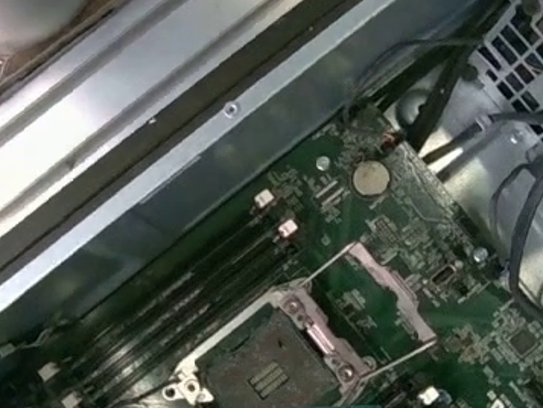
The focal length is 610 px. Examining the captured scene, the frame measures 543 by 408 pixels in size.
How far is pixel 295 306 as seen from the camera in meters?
0.33

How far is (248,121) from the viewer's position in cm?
20.2

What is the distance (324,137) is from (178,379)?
15.7cm

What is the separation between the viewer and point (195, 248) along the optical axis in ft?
1.10

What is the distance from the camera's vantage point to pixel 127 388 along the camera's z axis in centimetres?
32.4

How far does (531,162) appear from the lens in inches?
14.06

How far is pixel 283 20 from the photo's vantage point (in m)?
0.20

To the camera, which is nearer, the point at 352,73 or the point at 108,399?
the point at 352,73

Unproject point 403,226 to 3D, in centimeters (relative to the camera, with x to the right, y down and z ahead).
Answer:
(7.4, 1.3, 33.8)

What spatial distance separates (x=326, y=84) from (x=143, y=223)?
104 mm

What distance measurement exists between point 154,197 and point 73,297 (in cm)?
9.7

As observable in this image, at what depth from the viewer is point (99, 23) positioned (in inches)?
15.02

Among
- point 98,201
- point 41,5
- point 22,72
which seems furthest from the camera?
point 22,72

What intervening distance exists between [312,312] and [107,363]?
0.12m

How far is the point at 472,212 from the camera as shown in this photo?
35.1 centimetres

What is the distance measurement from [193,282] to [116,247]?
7.3cm

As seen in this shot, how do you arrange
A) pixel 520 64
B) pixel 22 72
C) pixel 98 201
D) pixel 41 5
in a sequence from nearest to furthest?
1. pixel 98 201
2. pixel 520 64
3. pixel 41 5
4. pixel 22 72

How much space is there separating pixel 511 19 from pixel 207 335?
22.4 cm

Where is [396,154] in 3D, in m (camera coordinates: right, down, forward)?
(0.070, -0.027, 0.344)

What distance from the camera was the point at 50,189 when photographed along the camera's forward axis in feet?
1.20

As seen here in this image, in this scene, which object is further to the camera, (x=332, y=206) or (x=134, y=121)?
(x=134, y=121)

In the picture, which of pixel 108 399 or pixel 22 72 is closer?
pixel 108 399

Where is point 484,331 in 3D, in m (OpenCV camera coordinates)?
(0.117, 0.070, 0.329)
